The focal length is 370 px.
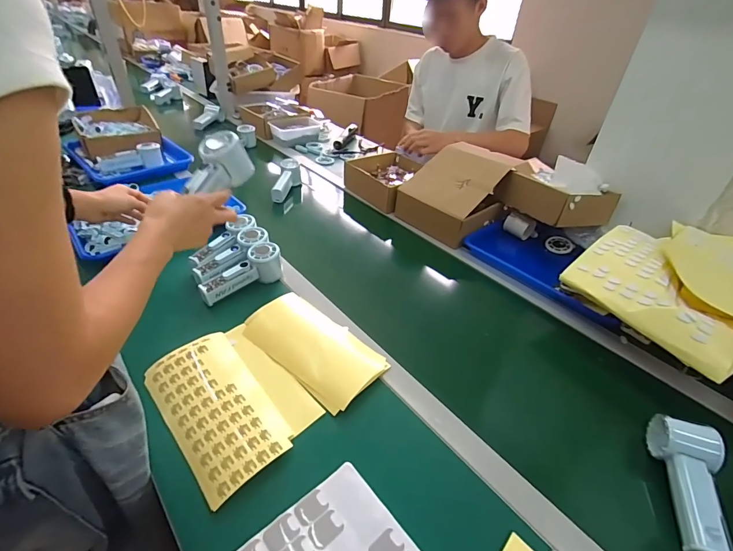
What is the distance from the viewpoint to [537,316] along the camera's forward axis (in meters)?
0.811

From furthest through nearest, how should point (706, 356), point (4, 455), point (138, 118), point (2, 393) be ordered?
point (138, 118) → point (706, 356) → point (4, 455) → point (2, 393)

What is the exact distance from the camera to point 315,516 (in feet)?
1.306

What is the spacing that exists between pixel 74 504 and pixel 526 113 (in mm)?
1294

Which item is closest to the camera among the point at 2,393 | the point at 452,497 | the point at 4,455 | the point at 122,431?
the point at 2,393

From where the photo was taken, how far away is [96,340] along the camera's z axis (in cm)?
28.5

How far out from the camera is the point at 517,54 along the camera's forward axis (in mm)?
1092

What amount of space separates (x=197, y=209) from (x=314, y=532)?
15.37 inches

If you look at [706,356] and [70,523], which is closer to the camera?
[70,523]

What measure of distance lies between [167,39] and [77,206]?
2.157 meters

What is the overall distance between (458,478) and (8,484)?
1.472 ft

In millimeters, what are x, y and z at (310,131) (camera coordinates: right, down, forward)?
(-183, -472, 1224)

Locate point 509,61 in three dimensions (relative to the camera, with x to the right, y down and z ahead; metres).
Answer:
(0.426, -0.637, 1.110)

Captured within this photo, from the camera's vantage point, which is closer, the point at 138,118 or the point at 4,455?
the point at 4,455

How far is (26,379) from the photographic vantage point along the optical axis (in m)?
0.255

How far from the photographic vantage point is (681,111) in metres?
0.785

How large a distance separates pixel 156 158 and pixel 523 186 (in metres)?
0.944

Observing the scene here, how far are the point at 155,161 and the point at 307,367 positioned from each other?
805mm

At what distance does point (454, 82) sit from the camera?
1233 mm

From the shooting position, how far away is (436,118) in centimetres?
132.8

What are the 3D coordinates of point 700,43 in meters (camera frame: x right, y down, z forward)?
(0.662, -0.460, 0.738)

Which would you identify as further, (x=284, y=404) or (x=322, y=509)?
(x=284, y=404)

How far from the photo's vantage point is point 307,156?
1.195 meters
